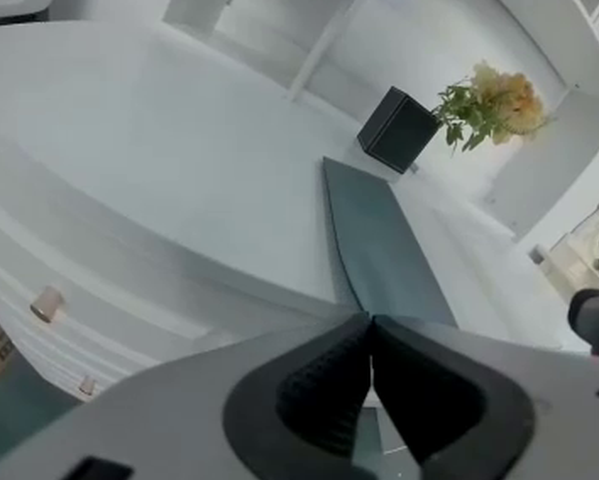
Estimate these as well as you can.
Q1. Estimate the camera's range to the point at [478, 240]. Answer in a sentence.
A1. The point at [478, 240] is at a depth of 14.6 inches.

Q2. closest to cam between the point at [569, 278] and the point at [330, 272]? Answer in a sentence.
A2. Out of the point at [569, 278] and the point at [330, 272], closest to the camera is the point at [330, 272].

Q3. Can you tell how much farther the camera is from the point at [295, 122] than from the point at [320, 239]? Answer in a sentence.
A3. The front-to-back separation from the point at [320, 239] back to the point at [295, 122] is 6.2 inches.

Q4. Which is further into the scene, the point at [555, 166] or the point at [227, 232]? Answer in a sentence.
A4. Depth comparison of the point at [555, 166] and the point at [227, 232]: the farther is the point at [555, 166].

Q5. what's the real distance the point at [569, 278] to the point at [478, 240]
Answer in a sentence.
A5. The estimated distance from the point at [478, 240] to the point at [569, 278] is 35.4 inches.

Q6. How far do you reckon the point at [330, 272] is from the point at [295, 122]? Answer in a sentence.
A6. The Euclidean distance from the point at [330, 272] to the point at [295, 122] measures 10.0 inches.

